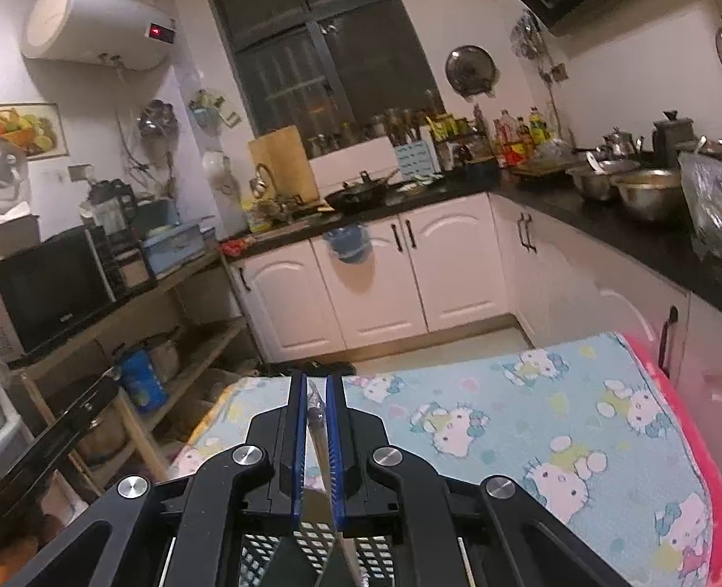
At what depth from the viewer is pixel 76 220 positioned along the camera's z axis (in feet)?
3.903

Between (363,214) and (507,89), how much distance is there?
117.7 cm

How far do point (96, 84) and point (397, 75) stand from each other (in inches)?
66.34

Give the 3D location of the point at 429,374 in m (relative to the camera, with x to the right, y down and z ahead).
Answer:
(0.119, 0.138, 0.615)

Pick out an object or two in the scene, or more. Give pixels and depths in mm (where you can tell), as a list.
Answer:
- metal utensil (354,562)
- slotted caddy (300,576): 251 mm

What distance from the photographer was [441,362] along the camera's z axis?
161.5cm

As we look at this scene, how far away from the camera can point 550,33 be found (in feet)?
3.981

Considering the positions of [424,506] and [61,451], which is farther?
[61,451]

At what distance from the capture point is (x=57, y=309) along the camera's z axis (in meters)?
0.750

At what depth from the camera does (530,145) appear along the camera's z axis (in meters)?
1.564

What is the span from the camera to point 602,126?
3.780 feet

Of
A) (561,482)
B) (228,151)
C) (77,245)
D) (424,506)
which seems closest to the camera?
(424,506)

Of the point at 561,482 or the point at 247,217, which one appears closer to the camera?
the point at 561,482

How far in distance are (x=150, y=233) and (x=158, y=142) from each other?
2.330ft

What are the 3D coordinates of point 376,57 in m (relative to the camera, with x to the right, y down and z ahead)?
(0.132, -1.408, 1.873)

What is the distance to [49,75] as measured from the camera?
992 millimetres

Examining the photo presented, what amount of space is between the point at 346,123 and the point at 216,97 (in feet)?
2.679

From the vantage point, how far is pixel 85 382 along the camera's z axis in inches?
33.49
